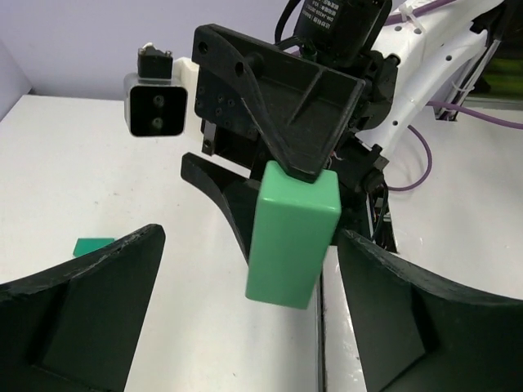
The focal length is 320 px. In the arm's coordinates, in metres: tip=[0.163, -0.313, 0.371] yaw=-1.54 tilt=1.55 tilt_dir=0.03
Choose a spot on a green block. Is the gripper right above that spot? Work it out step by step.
Green block: pixel (298, 212)
Spot straight below the gripper: (257, 375)
Offset right in the picture: about 0.021 m
Offset up in the picture: about -0.009 m, ignoring height (the point only appears above the landing spot because of the viewpoint)
Picture right, in the arm's axes = (cos(yaw), sin(yaw)) = (cos(-1.54), sin(-1.54)) = (0.031, -1.000)
Picture up, in the arm's axes = (-sin(yaw), cos(yaw)) = (1.000, 0.031)
Move = offset right * picture right + offset up * picture up = 0.021 * (0.031, -1.000) + (-0.009) * (1.000, 0.031) = (-0.008, -0.021) m
New position = tip + move = (0.163, -0.313) + (-0.008, -0.021) = (0.155, -0.334) m
Length of the move = sqrt((-0.008)^2 + (-0.021)^2) = 0.022 m
Lined up (within 0.02 m)? 0.022 >= 0.02, so no
